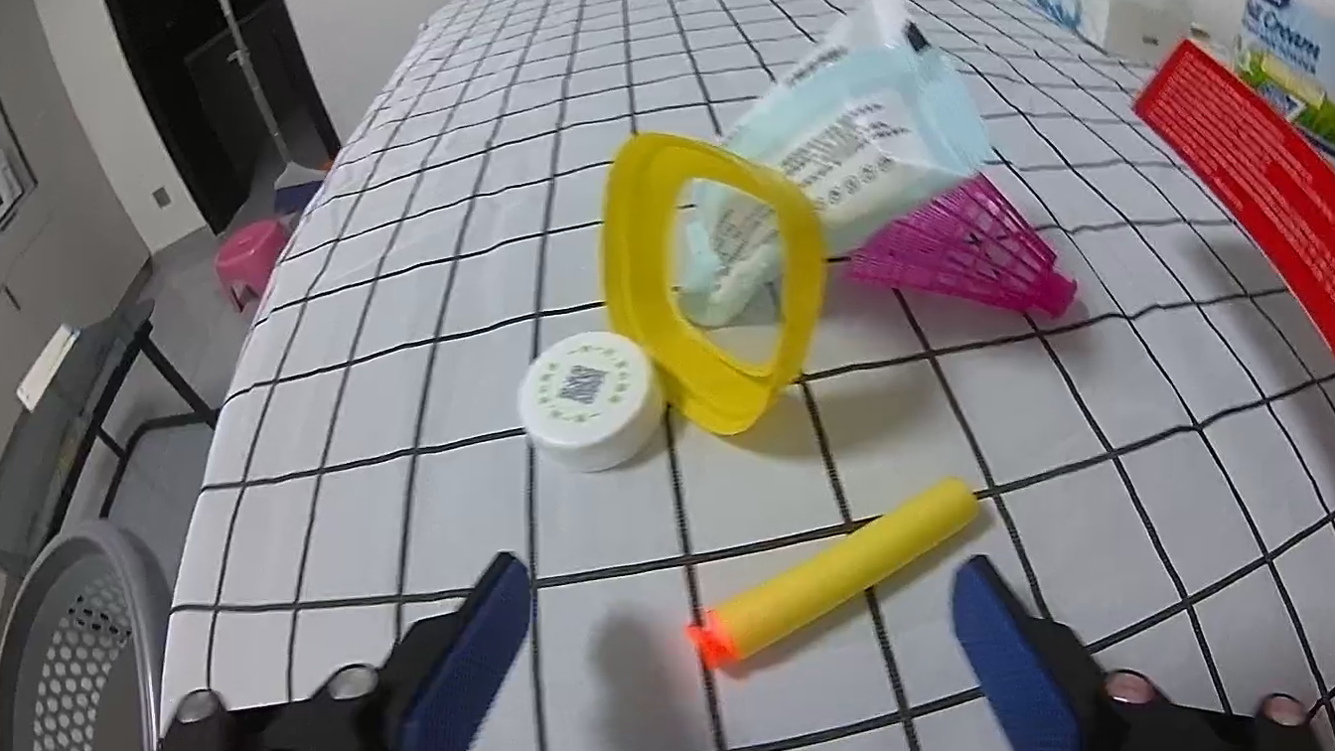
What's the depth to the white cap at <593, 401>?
about 15.3 cm
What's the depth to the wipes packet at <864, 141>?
about 13.0 cm
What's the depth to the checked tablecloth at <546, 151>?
about 26.7 cm
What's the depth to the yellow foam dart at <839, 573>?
about 12.3 cm
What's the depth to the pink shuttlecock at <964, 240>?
about 17.6 cm
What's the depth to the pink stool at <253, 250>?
about 131.9 cm
